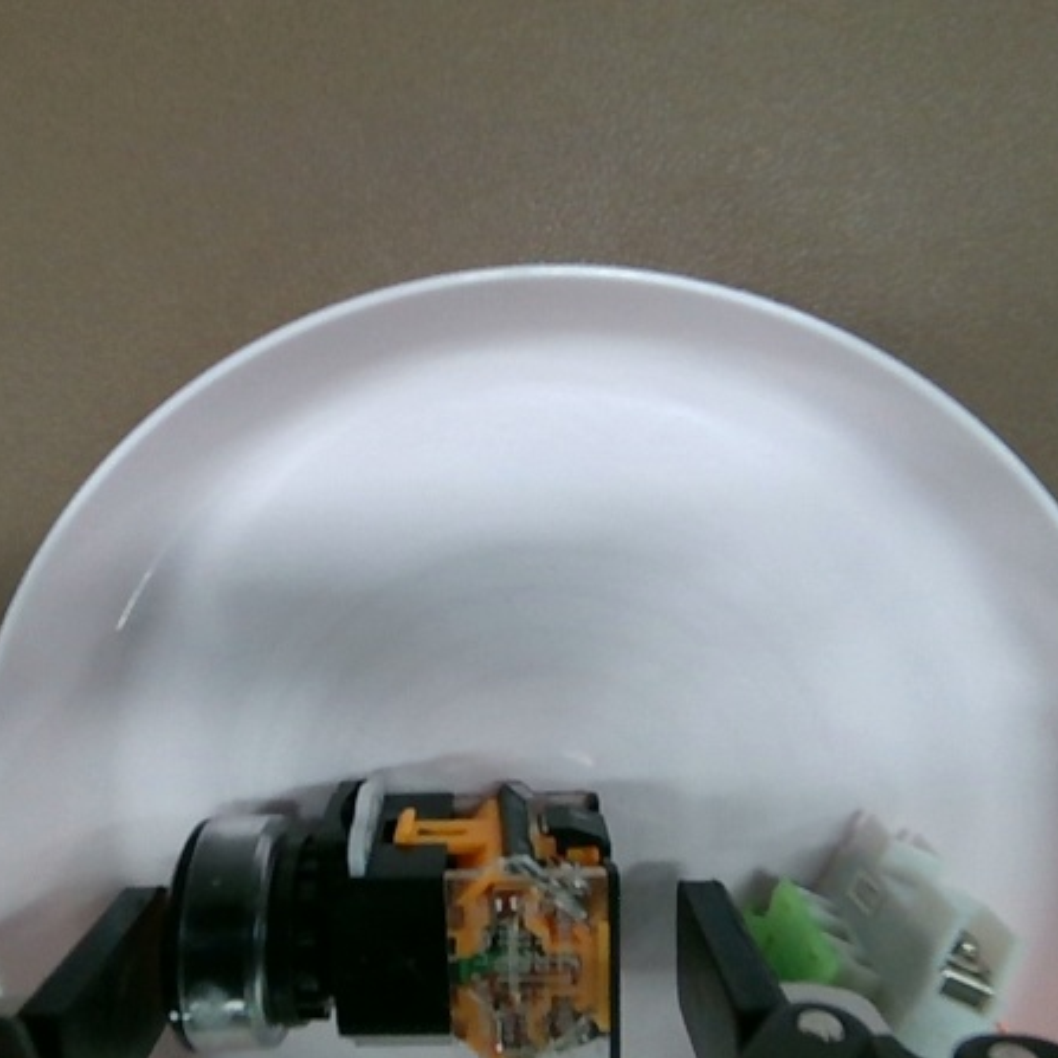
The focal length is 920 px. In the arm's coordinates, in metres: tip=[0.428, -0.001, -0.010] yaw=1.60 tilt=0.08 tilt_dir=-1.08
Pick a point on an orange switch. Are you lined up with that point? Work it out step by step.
Orange switch: at (410, 936)
Spot straight below the gripper: (422, 905)
Error right in the image ≈ 0.002 m
Error up in the image ≈ 0.011 m, after correcting for the viewing angle (in raw pixels, the point is below the landing spot)
Image right, in the arm's axes = (cos(yaw), sin(yaw)) = (cos(1.60), sin(1.60)) = (-0.029, 1.000)
Image up, in the arm's axes = (-sin(yaw), cos(yaw)) = (-1.000, -0.029)
Move = error right × image right + error up × image up = 0.002 × (-0.029, 1.000) + 0.011 × (-1.000, -0.029) = (-0.011, 0.002) m
Target = tip + move = (0.428, -0.001) + (-0.011, 0.002) = (0.417, 0.001) m
Length of the move = √((-0.011)² + 0.002²) = 0.011 m
Lined up (within 0.02 m)? 0.011 < 0.02, so yes
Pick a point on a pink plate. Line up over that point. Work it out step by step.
Pink plate: at (571, 519)
Spot straight below the gripper: (422, 905)
Error right in the image ≈ 0.027 m
Error up in the image ≈ 0.069 m
Image right, in the arm's axes = (cos(yaw), sin(yaw)) = (cos(1.60), sin(1.60)) = (-0.029, 1.000)
Image up, in the arm's axes = (-sin(yaw), cos(yaw)) = (-1.000, -0.029)
Move = error right × image right + error up × image up = 0.027 × (-0.029, 1.000) + 0.069 × (-1.000, -0.029) = (-0.070, 0.025) m
Target = tip + move = (0.428, -0.001) + (-0.070, 0.025) = (0.358, 0.024) m
Length of the move = √((-0.070)² + 0.025²) = 0.074 m
Lined up before moving (within 0.02 m)? 0.074 ≥ 0.02, so no
